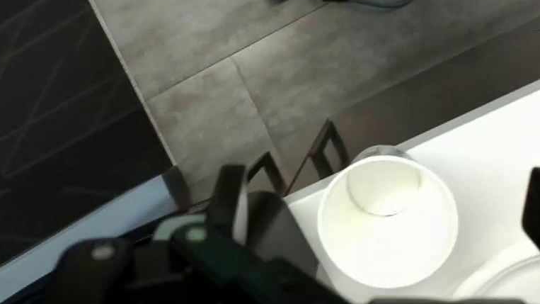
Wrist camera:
**Question:** As seen in the photo, which lies farther from the camera: the cup seen at column 390, row 251 or the surface at column 263, row 81?
**Answer:** the surface at column 263, row 81

**Question:** How much distance separates the camera from the surface at column 514, row 183? No need to be exact.
**Answer:** 42 cm

**Question:** please estimate depth for the surface at column 168, row 157
No need to be exact.
**Answer:** 139 cm

**Question:** Which is the more distant of the surface at column 357, row 38 and the surface at column 443, row 165?
**Answer:** the surface at column 357, row 38

**Question:** What distance is the surface at column 189, row 177 from the camera at? No need to be exact.
**Answer:** 139 cm

